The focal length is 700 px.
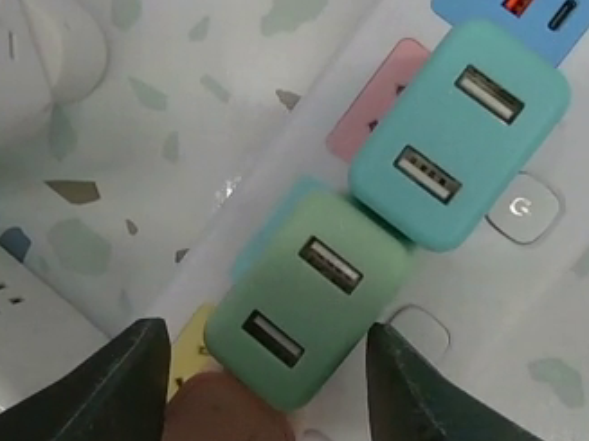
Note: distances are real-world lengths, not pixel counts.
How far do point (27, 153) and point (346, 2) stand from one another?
109 mm

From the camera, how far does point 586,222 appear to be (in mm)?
167

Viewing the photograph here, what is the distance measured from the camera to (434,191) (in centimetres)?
12.8

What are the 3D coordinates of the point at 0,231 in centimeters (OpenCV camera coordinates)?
(-9.3, 0.3, 22.4)

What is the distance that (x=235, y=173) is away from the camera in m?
0.210

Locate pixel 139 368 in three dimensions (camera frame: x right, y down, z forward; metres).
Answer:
(-0.026, 0.025, 0.118)

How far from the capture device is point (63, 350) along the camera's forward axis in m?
0.192

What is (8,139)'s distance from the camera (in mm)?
167

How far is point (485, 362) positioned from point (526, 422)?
0.039 m

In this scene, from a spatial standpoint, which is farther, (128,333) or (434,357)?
(434,357)

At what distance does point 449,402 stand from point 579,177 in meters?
0.090

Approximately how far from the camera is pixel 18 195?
0.729ft

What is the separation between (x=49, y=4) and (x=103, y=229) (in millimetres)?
68

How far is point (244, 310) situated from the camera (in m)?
0.136

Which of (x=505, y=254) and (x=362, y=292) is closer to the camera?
(x=362, y=292)

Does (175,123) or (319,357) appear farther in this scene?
(175,123)

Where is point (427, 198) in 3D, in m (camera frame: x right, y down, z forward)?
(0.024, -0.004, 0.128)

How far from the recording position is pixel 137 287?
0.217 metres

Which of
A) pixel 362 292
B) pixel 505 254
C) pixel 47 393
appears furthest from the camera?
pixel 505 254

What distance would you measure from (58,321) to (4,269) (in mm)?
23

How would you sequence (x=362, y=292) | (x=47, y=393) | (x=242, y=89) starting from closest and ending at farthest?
(x=47, y=393)
(x=362, y=292)
(x=242, y=89)

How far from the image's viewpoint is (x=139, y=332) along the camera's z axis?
0.438 ft

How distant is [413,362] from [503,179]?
0.038m
